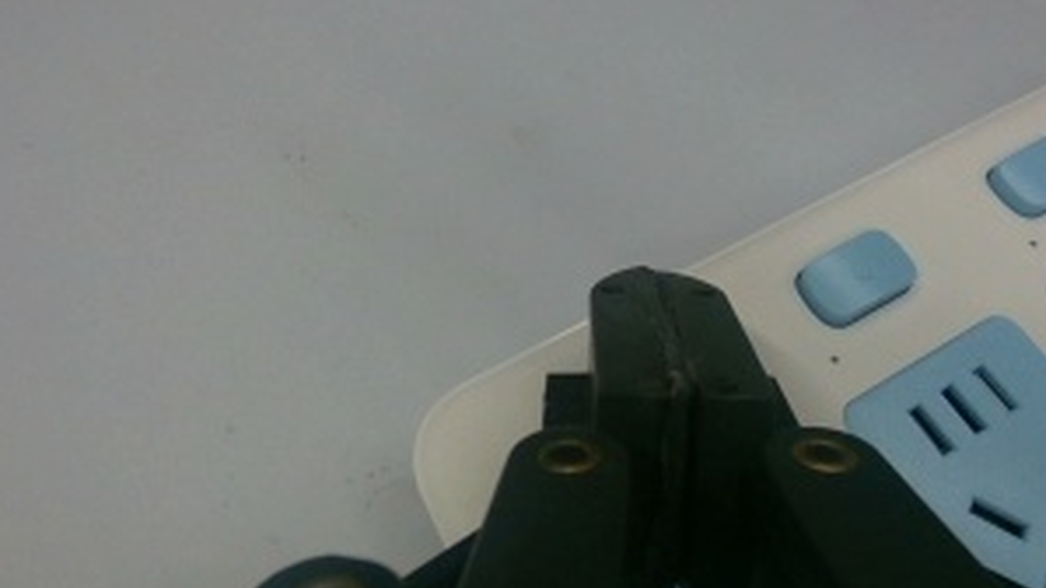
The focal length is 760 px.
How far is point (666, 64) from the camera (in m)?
0.181
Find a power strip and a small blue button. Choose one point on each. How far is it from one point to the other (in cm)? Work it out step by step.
Power strip: pixel (1030, 309), depth ≈ 11.7 cm
Small blue button: pixel (855, 281), depth ≈ 11.7 cm
Offset in the image plane ≈ 2.8 cm
Depth offset = 11.7 - 11.7 = 0.0 cm
Distance = √(offset in the image plane² + depth offset²) = √(2.8² + 0.0²) = 2.8 cm
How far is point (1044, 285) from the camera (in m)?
0.119
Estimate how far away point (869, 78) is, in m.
0.180
